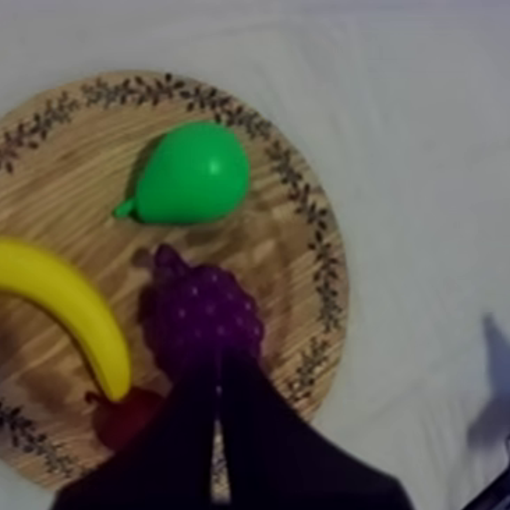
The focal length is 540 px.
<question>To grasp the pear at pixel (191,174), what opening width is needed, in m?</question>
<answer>about 0.08 metres</answer>
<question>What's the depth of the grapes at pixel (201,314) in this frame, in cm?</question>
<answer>about 36 centimetres</answer>
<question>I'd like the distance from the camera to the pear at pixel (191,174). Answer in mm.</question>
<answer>about 366 millimetres</answer>
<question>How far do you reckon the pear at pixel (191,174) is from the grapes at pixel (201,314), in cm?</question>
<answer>about 9 centimetres</answer>
